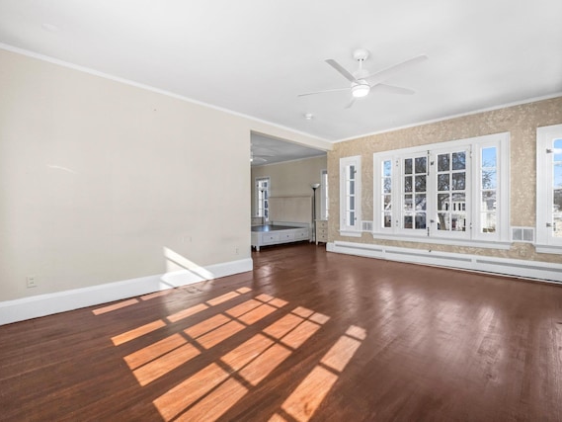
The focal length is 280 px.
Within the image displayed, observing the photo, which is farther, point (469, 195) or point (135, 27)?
point (469, 195)

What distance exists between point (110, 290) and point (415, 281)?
14.7 ft

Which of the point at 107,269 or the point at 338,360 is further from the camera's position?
the point at 107,269

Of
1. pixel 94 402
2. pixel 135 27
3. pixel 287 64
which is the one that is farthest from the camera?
pixel 287 64

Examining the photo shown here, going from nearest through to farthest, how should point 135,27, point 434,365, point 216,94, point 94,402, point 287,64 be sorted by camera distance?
point 94,402 → point 434,365 → point 135,27 → point 287,64 → point 216,94

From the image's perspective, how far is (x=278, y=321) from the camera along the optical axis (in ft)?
9.69

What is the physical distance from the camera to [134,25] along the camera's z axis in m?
2.54

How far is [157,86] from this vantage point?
388cm

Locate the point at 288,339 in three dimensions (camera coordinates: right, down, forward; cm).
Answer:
(7, 119, 255)

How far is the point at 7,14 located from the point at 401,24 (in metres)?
3.51

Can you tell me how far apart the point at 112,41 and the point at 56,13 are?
474 mm

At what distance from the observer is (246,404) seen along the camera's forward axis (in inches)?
67.3

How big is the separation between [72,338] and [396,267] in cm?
514

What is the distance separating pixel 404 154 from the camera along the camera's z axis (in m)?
5.95

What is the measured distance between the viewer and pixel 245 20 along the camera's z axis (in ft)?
8.17

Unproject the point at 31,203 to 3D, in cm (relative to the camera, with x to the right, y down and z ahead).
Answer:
(-274, -9, 300)

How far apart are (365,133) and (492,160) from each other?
2.56 meters

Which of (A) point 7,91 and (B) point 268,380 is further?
(A) point 7,91

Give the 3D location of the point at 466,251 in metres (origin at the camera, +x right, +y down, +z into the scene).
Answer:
(3.46, 0.76, 5.19)

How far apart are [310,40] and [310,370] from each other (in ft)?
9.81

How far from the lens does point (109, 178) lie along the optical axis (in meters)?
3.55

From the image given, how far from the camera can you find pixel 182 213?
4.26m

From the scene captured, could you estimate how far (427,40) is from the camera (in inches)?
110
